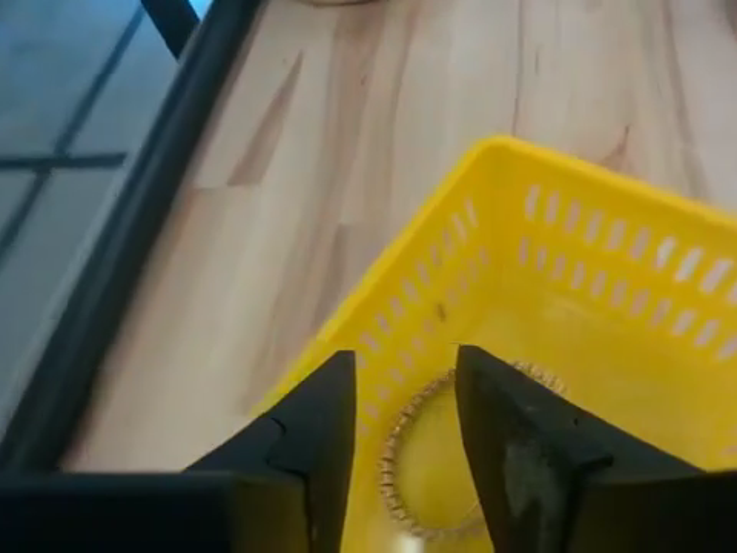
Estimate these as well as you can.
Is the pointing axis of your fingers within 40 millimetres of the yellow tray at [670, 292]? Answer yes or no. no
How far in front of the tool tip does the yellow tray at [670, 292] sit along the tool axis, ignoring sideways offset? roughly 4.6 centimetres
